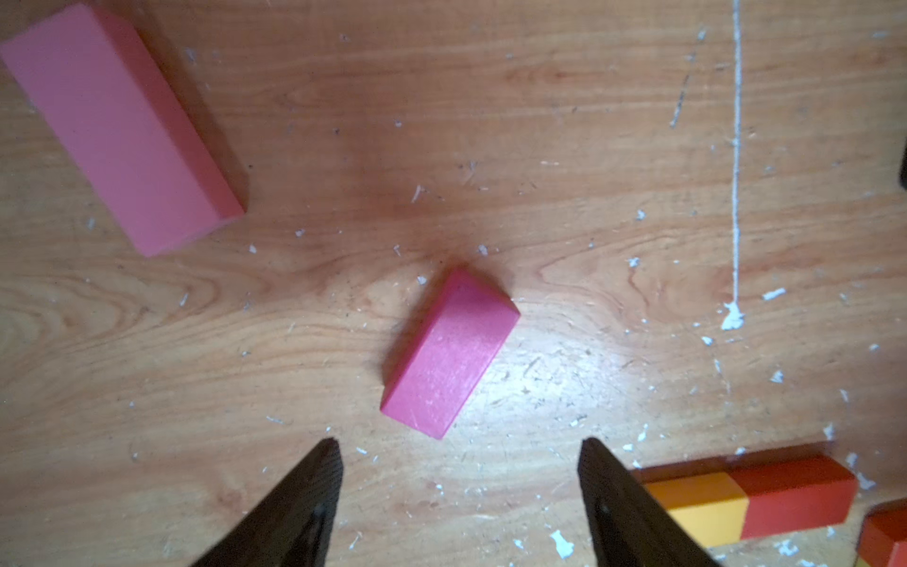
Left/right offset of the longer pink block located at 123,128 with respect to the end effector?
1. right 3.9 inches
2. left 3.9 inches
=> 2
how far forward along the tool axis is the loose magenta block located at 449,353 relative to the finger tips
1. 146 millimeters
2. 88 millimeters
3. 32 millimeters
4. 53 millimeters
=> 3
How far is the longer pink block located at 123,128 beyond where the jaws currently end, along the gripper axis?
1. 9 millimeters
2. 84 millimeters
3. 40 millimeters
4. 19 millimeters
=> 3
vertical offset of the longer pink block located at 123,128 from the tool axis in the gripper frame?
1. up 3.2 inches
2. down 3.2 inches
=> 1
